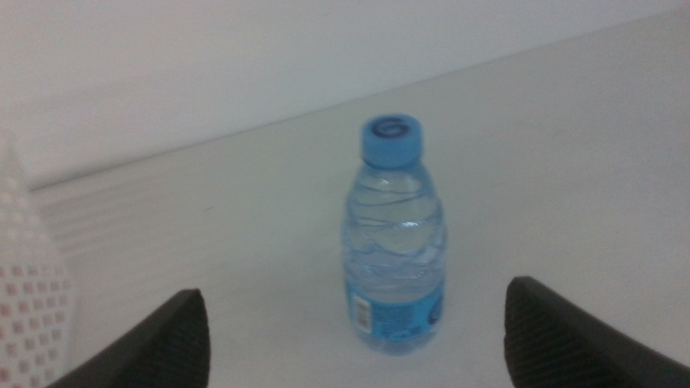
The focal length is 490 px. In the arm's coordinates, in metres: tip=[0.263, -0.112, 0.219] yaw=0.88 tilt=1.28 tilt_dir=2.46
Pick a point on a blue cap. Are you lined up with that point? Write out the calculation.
Blue cap: pixel (391, 133)
Going straight down, the gripper lands: below the image
Error right in the image ≈ 0.020 m
Error up in the image ≈ 0.145 m
Image right, in the arm's axes = (cos(yaw), sin(yaw)) = (cos(0.88), sin(0.88)) = (0.637, 0.771)
Image up, in the arm's axes = (-sin(yaw), cos(yaw)) = (-0.771, 0.637)
Move = error right × image right + error up × image up = 0.020 × (0.637, 0.771) + 0.145 × (-0.771, 0.637) = (-0.099, 0.108) m
Target = tip + move = (0.263, -0.112) + (-0.099, 0.108) = (0.164, -0.004) m
Distance to move = √((-0.099)² + 0.108²) = 0.147 m
Lined up (within 0.02 m)? 0.147 ≥ 0.02, so no
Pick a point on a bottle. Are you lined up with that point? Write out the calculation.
Bottle: pixel (394, 226)
Going straight down, the gripper lands: below the image
Error right in the image ≈ 0.020 m
Error up in the image ≈ 0.119 m
Image right, in the arm's axes = (cos(yaw), sin(yaw)) = (cos(0.88), sin(0.88)) = (0.637, 0.771)
Image up, in the arm's axes = (-sin(yaw), cos(yaw)) = (-0.771, 0.637)
Move = error right × image right + error up × image up = 0.020 × (0.637, 0.771) + 0.119 × (-0.771, 0.637) = (-0.079, 0.091) m
Target = tip + move = (0.263, -0.112) + (-0.079, 0.091) = (0.184, -0.021) m
Distance to move = √((-0.079)² + 0.091²) = 0.121 m
Lined up (within 0.02 m)? 0.121 ≥ 0.02, so no
